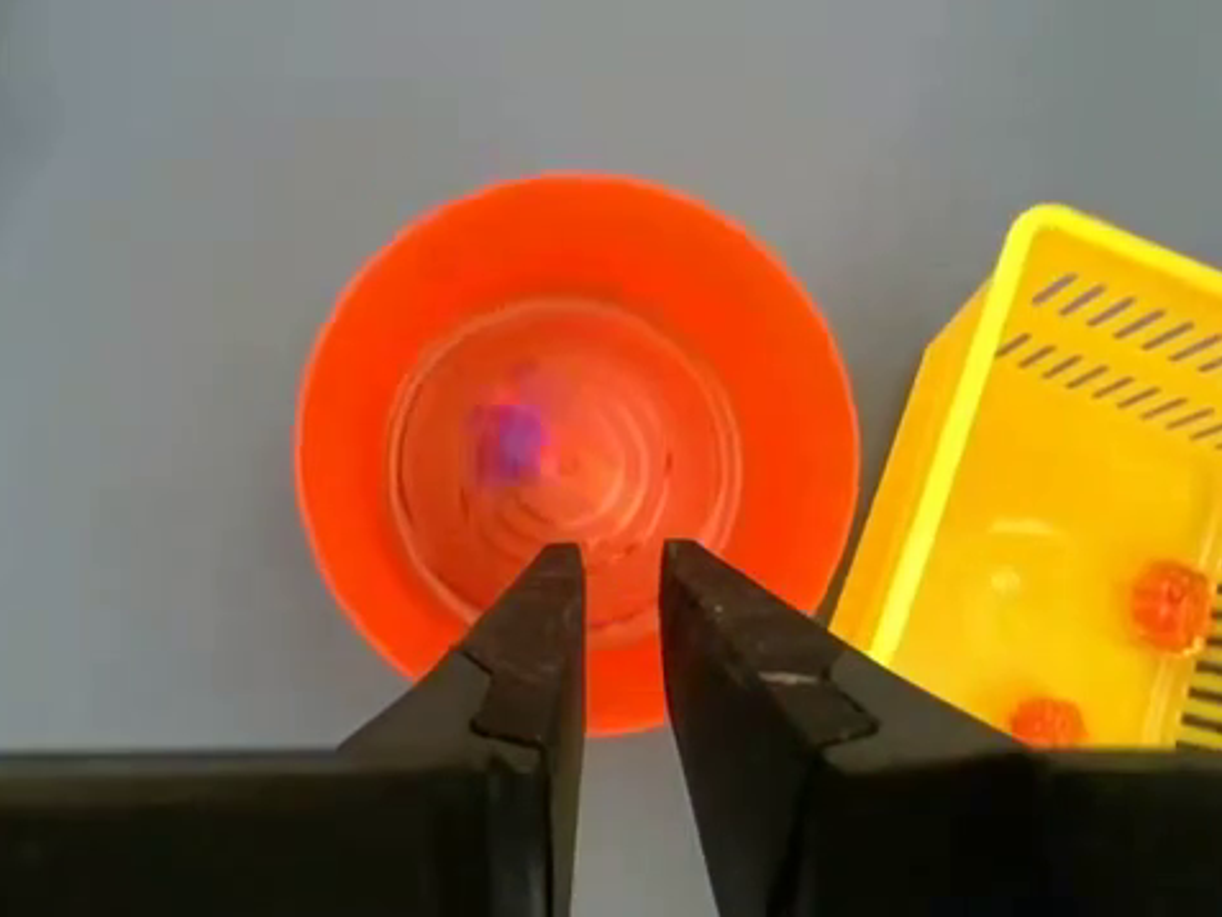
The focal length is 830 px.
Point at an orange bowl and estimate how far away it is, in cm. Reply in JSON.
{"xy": [577, 380], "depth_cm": 21.5}
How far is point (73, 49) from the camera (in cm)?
22.5
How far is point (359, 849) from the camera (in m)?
0.04
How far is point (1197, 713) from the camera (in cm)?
20.9
